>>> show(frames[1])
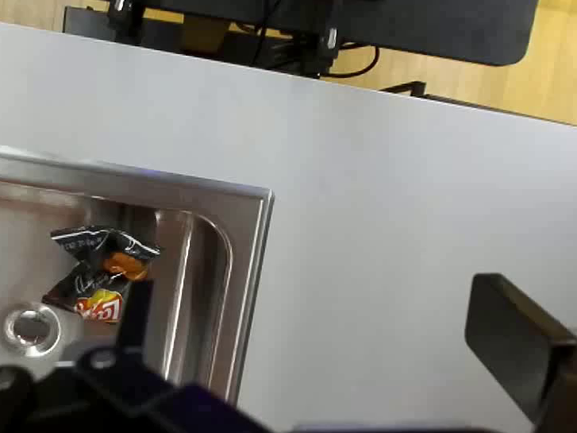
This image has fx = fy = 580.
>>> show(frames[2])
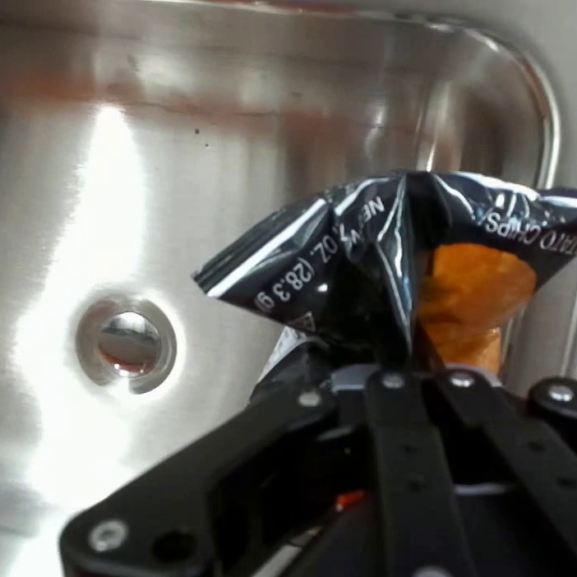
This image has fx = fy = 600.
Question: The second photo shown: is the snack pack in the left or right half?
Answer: Right.

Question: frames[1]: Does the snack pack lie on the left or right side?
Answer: Left.

